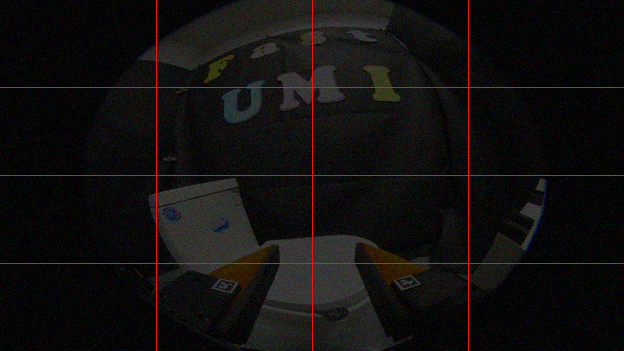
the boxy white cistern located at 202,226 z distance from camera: 36.4 cm
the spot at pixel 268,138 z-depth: 77.4 cm
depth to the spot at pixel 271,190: 81.0 cm
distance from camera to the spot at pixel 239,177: 82.4 cm
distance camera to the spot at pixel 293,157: 77.0 cm
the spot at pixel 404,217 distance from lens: 73.6 cm
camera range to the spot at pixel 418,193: 70.9 cm
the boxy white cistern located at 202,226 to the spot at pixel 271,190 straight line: 46.7 cm
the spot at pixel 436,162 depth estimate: 67.0 cm
